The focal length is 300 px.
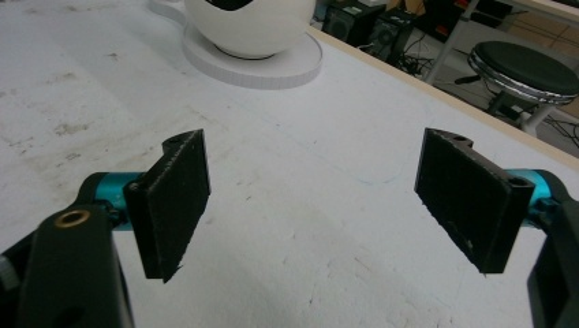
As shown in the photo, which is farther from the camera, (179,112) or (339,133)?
(339,133)

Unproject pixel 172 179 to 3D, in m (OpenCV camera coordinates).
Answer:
(-0.033, 0.004, 0.083)

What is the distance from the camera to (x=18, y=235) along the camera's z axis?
0.535 feet

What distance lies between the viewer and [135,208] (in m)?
0.07

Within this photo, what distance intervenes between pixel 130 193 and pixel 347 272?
148 mm

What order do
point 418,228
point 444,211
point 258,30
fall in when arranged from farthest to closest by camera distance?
1. point 258,30
2. point 418,228
3. point 444,211

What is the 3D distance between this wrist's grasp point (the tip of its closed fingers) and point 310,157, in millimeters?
138

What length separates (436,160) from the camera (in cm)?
10.5

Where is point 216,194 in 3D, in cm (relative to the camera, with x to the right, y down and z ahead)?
(-5.0, 2.1, 20.6)

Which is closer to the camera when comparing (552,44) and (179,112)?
(179,112)

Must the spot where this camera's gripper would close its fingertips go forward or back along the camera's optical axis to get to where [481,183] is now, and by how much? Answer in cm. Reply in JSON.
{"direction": "back", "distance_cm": 2.9}

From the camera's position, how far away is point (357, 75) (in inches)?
14.44

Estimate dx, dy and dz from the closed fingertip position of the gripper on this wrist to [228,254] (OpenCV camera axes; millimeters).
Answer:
(-45, 46, 65)

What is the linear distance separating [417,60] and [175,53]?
187.1cm

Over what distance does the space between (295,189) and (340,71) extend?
0.674 ft

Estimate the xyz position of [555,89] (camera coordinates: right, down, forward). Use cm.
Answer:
(73.5, -20.7, 81.1)

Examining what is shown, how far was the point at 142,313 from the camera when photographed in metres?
0.15

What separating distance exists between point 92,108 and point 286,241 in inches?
7.62

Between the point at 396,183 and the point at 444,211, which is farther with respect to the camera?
the point at 396,183

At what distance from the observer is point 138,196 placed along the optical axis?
2.78 inches

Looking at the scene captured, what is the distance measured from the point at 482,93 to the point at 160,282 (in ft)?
7.33

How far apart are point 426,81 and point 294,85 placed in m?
1.58

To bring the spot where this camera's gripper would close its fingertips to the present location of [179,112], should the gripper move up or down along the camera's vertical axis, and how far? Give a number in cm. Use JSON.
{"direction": "up", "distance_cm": 5.3}

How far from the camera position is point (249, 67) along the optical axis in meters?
0.31

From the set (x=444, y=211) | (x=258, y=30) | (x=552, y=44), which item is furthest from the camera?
(x=552, y=44)

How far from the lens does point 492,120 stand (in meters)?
0.38

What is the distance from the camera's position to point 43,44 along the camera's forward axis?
0.29 metres
